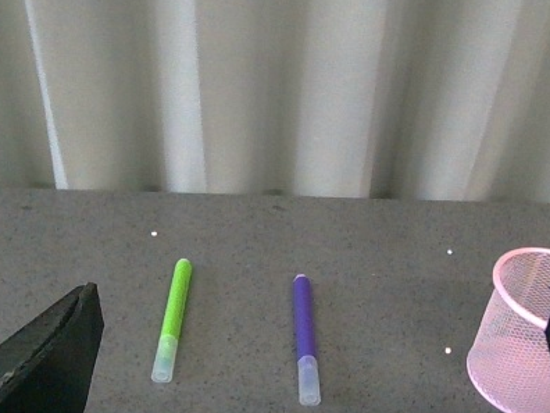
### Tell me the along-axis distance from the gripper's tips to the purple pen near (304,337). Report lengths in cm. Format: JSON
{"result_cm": 25.7}

